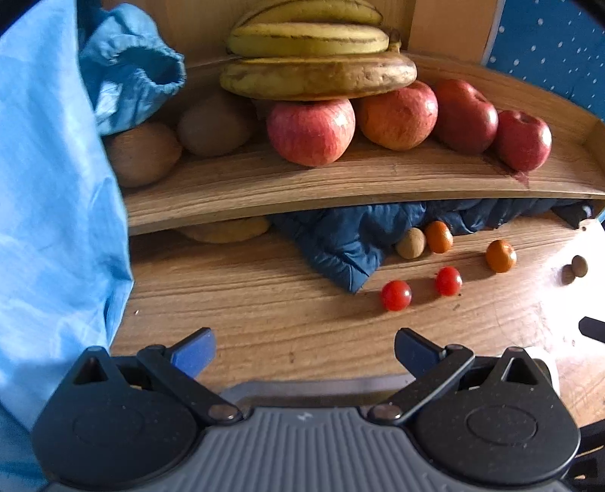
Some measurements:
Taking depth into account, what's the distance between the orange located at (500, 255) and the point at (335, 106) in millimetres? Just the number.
202

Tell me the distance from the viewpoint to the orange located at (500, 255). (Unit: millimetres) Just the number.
220

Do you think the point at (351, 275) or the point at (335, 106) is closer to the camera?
point at (335, 106)

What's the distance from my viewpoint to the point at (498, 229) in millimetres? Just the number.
260

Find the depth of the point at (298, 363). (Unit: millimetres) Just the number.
202

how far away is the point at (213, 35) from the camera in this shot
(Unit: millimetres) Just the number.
165

